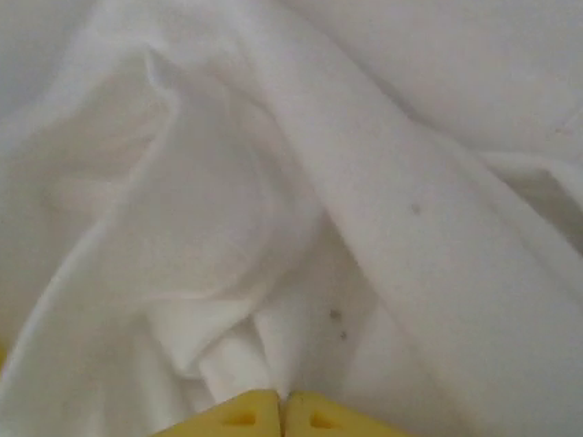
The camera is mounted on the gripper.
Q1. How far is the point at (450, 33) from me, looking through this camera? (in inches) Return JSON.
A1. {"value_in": 6.0}

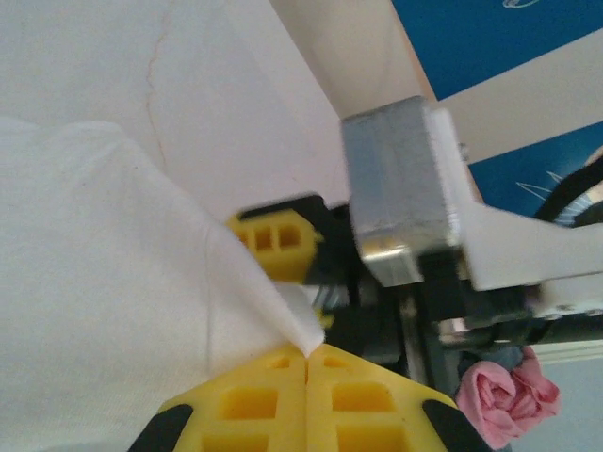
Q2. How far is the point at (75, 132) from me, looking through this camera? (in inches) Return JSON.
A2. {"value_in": 10.4}

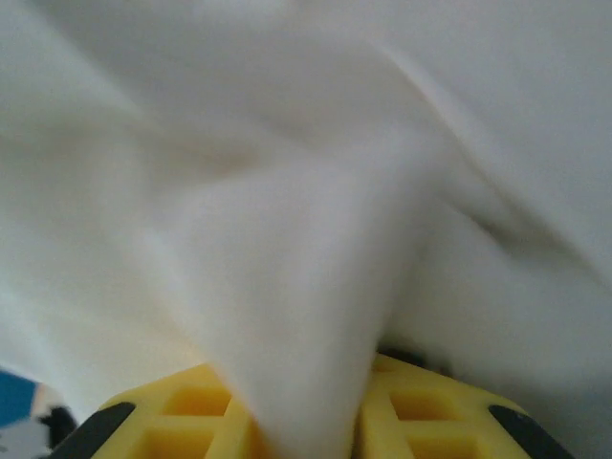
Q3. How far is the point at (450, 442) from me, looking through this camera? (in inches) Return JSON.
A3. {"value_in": 2.3}

